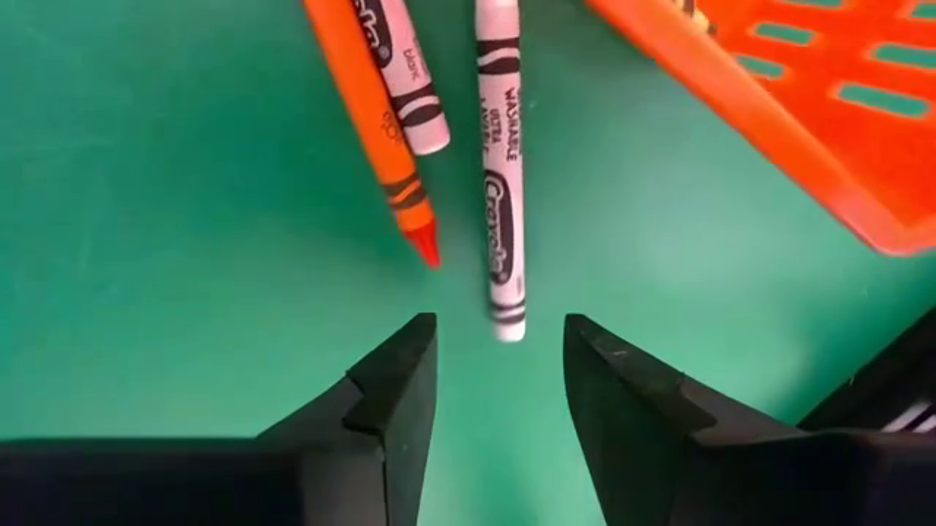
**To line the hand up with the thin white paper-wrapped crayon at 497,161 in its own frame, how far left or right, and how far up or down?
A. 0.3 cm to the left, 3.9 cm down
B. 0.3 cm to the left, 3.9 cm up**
B

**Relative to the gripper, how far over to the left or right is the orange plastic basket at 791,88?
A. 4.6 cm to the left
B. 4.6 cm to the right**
B

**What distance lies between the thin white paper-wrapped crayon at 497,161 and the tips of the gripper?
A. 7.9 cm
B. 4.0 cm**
B

